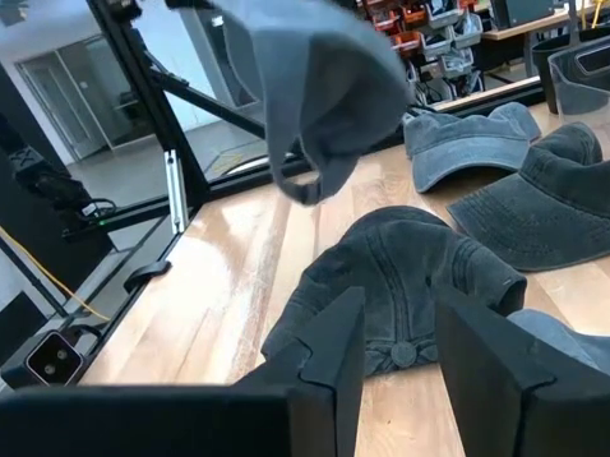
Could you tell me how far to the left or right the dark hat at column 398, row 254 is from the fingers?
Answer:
Right 23 mm
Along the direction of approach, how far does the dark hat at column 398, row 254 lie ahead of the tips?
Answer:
About 205 mm
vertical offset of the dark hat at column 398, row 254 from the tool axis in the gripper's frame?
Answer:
Down 75 mm
